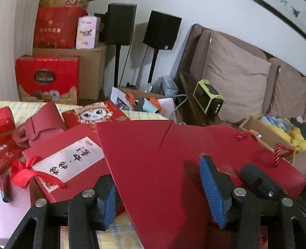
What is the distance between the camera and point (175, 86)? 1059 mm.
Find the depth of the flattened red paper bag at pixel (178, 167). 124 mm.
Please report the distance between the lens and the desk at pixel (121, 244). 205 mm.
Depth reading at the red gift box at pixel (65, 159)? 202 mm.
